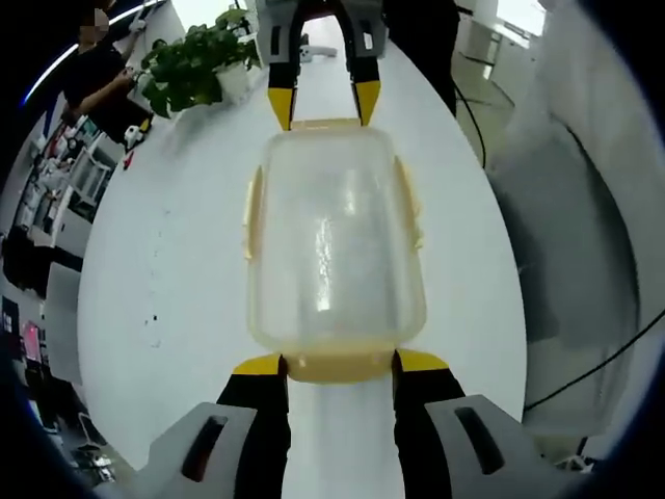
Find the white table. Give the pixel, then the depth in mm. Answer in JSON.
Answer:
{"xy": [187, 312], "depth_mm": 274}

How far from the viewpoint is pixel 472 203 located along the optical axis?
11.18 inches

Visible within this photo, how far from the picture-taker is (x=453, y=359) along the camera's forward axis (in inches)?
8.62

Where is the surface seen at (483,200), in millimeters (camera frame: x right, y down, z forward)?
(228, -79, 284)

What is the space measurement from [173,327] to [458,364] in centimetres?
42.0

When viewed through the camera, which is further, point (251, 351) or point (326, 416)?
point (251, 351)

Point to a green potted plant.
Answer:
(192,64)

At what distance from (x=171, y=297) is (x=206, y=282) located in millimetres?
85

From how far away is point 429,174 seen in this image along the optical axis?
0.308 metres

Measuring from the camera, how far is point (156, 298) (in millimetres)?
288

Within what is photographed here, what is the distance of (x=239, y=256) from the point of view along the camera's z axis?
295 mm

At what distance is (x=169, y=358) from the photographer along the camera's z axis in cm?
25.1

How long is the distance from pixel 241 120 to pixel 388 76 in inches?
15.06

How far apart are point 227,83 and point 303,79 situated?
0.670ft

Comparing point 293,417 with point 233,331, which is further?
point 233,331

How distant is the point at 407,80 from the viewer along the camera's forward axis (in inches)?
16.26

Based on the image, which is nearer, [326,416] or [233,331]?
[326,416]

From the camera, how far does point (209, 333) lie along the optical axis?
0.261m

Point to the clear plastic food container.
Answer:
[335, 244]

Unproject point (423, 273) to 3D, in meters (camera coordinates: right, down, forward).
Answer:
(0.107, 0.029, 0.259)
